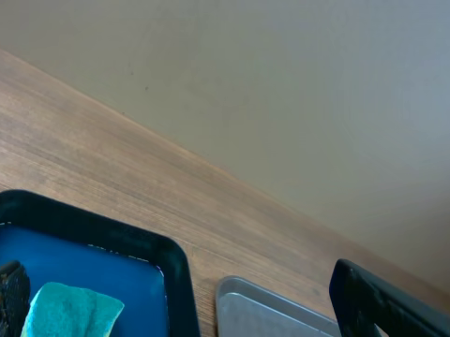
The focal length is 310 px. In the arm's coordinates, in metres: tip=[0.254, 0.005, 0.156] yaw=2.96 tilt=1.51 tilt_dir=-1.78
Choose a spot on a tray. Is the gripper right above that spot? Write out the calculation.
Tray: at (80, 249)
Where the gripper would land: below the picture
Error right in the picture: about -0.011 m
Error up in the picture: about 0.149 m
Picture right, in the arm's axes = (cos(yaw), sin(yaw)) = (cos(2.96), sin(2.96)) = (-0.984, 0.181)
Picture up, in the arm's axes = (-sin(yaw), cos(yaw)) = (-0.181, -0.984)
Move = error right * picture right + error up * picture up = -0.011 * (-0.984, 0.181) + 0.149 * (-0.181, -0.984) = (-0.016, -0.149) m
Goal = tip + move = (0.254, 0.005) + (-0.016, -0.149) = (0.238, -0.144) m
Length of the move = sqrt((-0.016)^2 + (-0.149)^2) = 0.150 m
Lined up (within 0.02 m)? 0.150 >= 0.02, so no
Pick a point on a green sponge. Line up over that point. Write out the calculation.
Green sponge: at (71, 312)
Where the gripper would land: below the picture
Error right in the picture: about -0.003 m
Error up in the picture: about 0.069 m
Picture right, in the arm's axes = (cos(yaw), sin(yaw)) = (cos(2.96), sin(2.96)) = (-0.984, 0.181)
Picture up, in the arm's axes = (-sin(yaw), cos(yaw)) = (-0.181, -0.984)
Move = error right * picture right + error up * picture up = -0.003 * (-0.984, 0.181) + 0.069 * (-0.181, -0.984) = (-0.010, -0.068) m
Goal = tip + move = (0.254, 0.005) + (-0.010, -0.068) = (0.244, -0.063) m
Length of the move = sqrt((-0.010)^2 + (-0.068)^2) = 0.069 m
Already lined up (within 0.02 m)? 0.069 >= 0.02, so no
